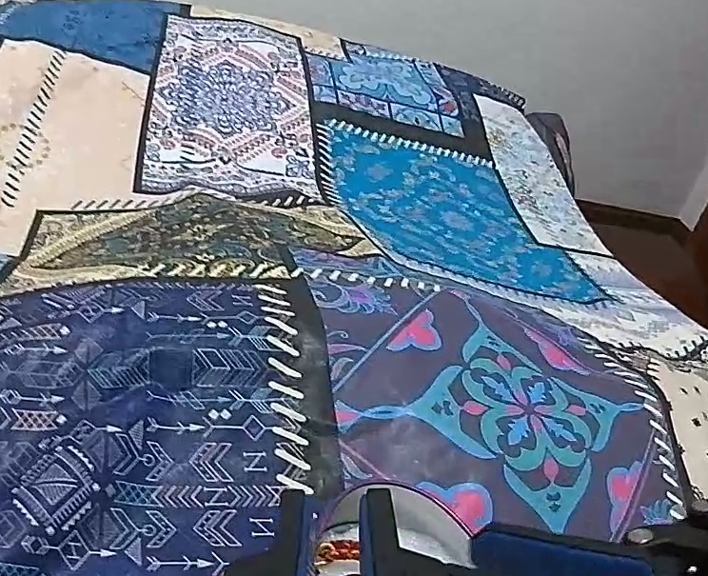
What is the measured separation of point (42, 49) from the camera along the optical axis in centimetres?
48.9

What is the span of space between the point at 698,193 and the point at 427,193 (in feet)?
6.294

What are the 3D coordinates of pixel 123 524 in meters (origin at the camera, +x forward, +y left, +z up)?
(0.176, 0.079, -0.079)

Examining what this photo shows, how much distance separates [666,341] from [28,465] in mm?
437

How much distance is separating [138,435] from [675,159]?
2196 mm

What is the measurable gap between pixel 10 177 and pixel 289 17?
41.72 inches

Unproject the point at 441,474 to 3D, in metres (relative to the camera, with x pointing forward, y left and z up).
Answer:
(0.225, -0.035, -0.074)

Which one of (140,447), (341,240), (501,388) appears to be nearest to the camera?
(140,447)

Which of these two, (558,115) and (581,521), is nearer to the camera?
(581,521)

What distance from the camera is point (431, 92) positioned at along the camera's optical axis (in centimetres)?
70.9

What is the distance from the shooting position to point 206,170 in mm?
500

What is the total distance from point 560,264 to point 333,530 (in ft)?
1.477

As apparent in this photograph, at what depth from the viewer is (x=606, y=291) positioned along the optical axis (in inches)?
21.29

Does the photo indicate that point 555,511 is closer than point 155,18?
Yes

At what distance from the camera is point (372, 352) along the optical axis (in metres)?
0.257

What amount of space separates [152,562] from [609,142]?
1.953 meters

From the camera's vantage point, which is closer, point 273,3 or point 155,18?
point 155,18

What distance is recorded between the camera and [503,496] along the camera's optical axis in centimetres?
22.5

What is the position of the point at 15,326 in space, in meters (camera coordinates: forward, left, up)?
(0.220, 0.144, -0.013)

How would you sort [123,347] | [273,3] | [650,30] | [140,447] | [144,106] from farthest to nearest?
[650,30] → [273,3] → [144,106] → [123,347] → [140,447]

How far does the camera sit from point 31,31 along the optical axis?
0.496 metres

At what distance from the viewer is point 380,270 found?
0.329 metres

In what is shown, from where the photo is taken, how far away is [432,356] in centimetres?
26.6
